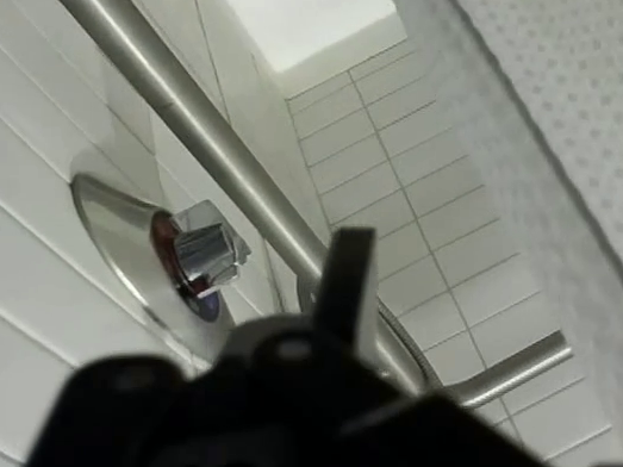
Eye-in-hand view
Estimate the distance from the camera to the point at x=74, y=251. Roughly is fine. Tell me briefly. Looks like 56 centimeters.
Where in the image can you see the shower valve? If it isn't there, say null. x=169, y=251
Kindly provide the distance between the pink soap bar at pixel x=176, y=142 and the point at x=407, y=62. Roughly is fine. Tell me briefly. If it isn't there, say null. null
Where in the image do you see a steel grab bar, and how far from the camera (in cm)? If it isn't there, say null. x=163, y=86, 66 centimeters
